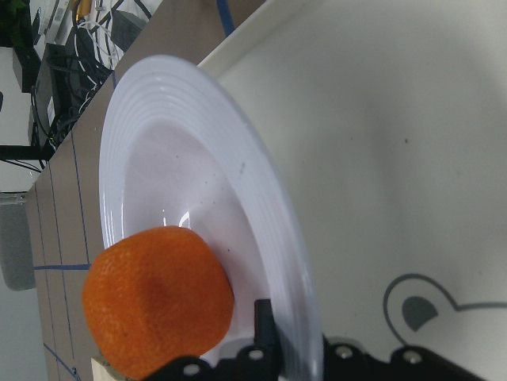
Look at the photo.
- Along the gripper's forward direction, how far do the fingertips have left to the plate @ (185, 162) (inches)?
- 1.8 inches
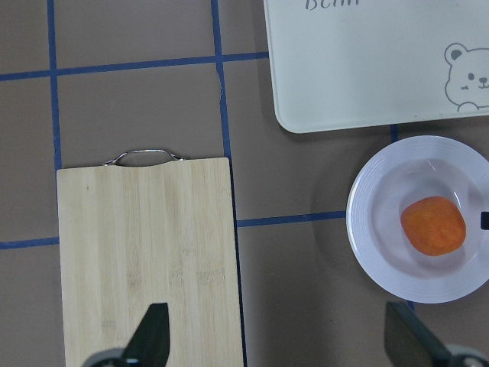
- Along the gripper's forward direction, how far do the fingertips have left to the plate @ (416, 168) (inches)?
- 13.4 inches
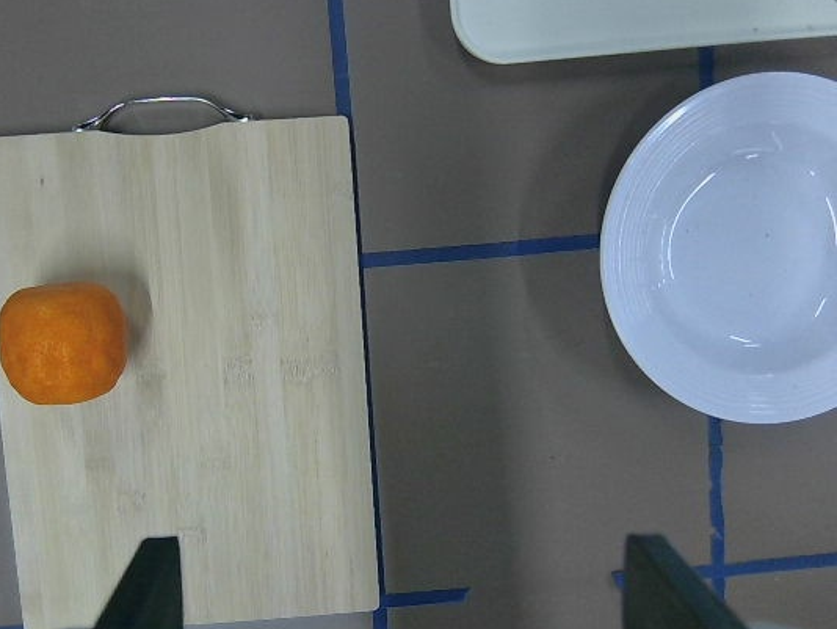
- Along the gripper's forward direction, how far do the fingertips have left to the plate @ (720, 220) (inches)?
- 13.3 inches
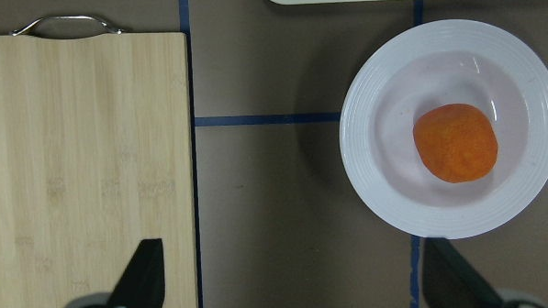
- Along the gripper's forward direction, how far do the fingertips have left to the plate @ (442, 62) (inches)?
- 11.0 inches
